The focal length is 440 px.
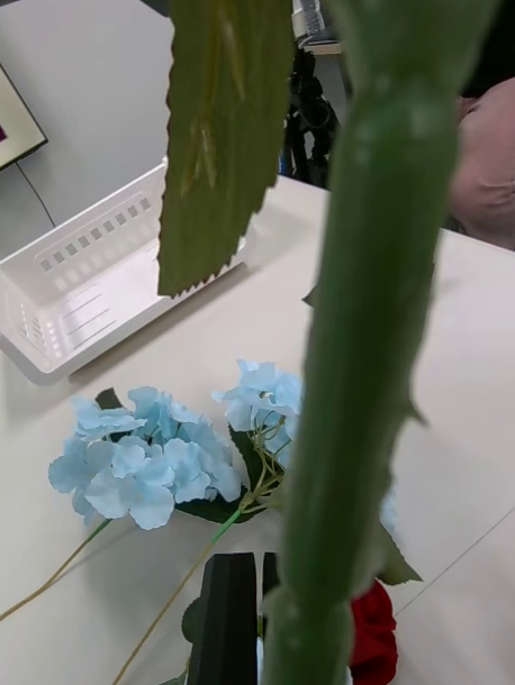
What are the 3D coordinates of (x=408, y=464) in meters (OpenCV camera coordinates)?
(0.122, 0.099, 0.358)

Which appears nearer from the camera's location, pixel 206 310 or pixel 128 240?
pixel 206 310

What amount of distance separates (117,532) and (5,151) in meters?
1.91

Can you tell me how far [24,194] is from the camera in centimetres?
199.2

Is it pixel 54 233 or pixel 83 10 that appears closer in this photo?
pixel 54 233

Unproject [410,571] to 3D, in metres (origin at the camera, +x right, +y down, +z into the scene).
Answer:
(0.084, 0.126, 0.241)

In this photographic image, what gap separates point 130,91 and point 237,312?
1901 millimetres

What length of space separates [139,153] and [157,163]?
0.333 ft

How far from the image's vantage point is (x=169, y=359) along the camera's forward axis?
0.56 m

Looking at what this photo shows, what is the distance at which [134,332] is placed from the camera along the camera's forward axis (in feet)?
1.98

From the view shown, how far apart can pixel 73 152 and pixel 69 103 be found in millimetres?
197

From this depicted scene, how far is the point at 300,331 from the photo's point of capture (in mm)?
516

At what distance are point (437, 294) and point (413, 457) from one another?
0.20 metres

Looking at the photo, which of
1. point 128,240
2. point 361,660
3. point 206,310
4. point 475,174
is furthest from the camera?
point 475,174

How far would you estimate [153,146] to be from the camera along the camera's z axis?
217.3cm

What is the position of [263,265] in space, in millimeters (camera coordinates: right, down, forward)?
(9, -112, 643)

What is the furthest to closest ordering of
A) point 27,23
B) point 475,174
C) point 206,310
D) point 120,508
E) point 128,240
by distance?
point 27,23 > point 475,174 > point 128,240 > point 206,310 > point 120,508

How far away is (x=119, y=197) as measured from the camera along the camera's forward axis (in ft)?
2.49

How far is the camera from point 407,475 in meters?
0.35

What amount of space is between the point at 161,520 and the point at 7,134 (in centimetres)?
200.7

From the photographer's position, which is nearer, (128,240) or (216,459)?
(216,459)

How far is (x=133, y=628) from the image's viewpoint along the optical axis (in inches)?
13.41

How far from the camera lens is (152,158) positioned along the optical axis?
2.20 meters
